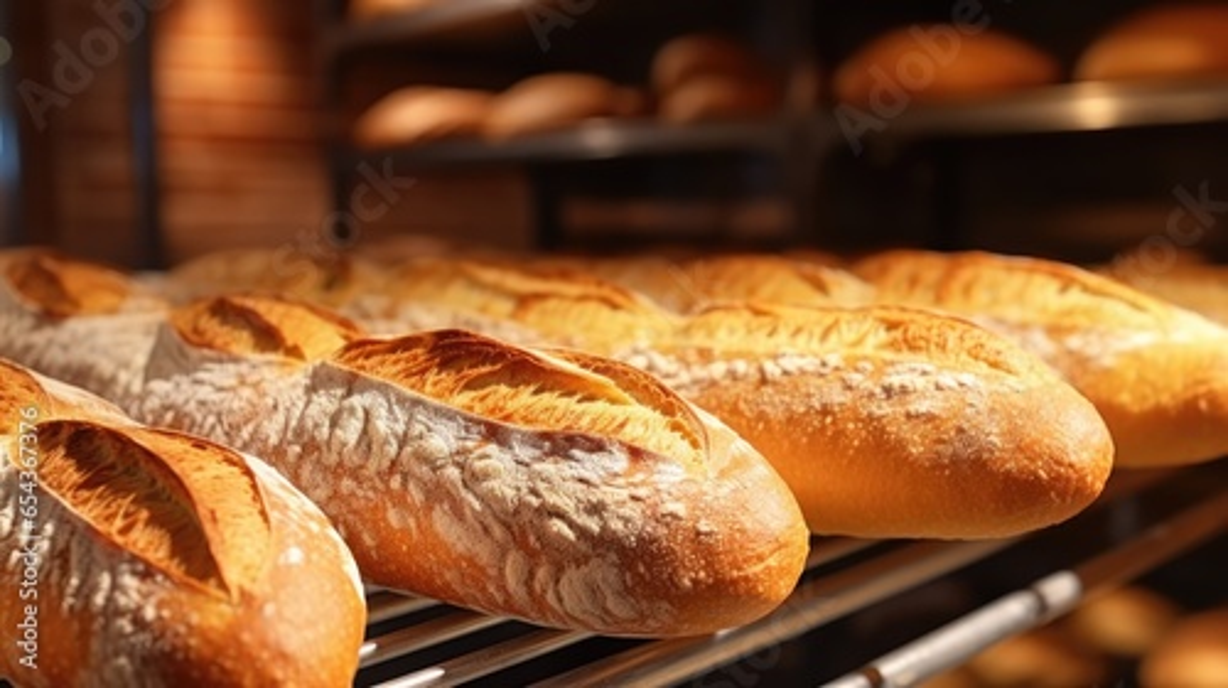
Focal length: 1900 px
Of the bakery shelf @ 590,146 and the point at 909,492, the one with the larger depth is the bakery shelf @ 590,146.
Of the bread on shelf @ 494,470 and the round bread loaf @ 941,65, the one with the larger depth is the round bread loaf.
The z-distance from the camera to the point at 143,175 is 2.52 meters.
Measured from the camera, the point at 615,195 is 2.23 meters away.
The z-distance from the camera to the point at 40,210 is 2.48 meters.
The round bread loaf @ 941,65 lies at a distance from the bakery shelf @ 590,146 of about 0.45 meters.
